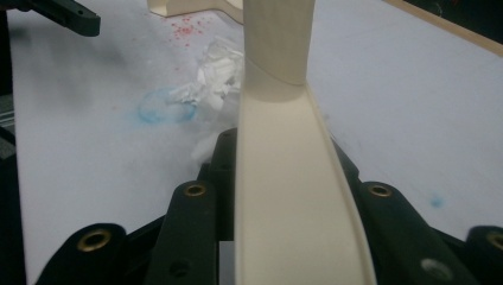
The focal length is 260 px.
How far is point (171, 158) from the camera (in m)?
0.178
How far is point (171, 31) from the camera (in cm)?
29.3
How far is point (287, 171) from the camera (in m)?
0.078
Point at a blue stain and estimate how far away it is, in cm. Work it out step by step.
Location: (161, 109)
Endpoints: (137, 107), (189, 104)
Size in the image = √((189 − 137)² + (107 − 104)²) = 52 px
True size ≈ 4.2 cm
Depth = focal length × true size ÷ size in the image = 260 × 4.2 ÷ 52 = 21.0 cm
